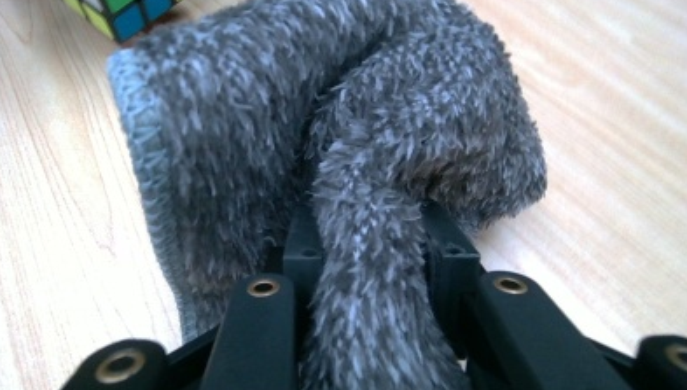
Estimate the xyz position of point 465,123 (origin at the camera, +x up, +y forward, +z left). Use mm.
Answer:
(15, 83, -26)

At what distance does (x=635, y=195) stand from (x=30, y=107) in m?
0.285

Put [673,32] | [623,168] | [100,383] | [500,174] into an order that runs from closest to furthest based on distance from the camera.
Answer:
[100,383]
[500,174]
[623,168]
[673,32]

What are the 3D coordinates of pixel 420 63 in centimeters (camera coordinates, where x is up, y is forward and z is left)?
(2.9, 8.4, -1.7)

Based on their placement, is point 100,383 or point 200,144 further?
point 200,144

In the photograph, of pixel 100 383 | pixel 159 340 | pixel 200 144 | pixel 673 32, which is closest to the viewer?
pixel 100 383

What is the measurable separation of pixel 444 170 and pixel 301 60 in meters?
0.039

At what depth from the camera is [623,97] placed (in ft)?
0.668

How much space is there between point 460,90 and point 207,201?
0.059 metres

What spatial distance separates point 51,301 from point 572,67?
27.0 cm

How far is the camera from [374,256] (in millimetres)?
70

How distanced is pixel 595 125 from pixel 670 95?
0.174 feet

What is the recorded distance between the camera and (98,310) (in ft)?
0.439

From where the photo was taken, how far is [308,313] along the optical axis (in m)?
0.071

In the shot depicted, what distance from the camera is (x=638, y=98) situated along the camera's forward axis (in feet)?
0.667

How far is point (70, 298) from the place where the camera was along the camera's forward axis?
0.135m

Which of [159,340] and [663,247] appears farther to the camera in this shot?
[663,247]

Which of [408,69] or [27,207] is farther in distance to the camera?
[27,207]

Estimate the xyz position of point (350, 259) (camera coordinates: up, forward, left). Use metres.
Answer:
(-0.012, 0.070, -0.001)

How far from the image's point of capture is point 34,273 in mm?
139

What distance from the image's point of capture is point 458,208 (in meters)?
0.099

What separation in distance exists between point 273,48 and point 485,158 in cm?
5.4

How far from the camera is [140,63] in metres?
0.072
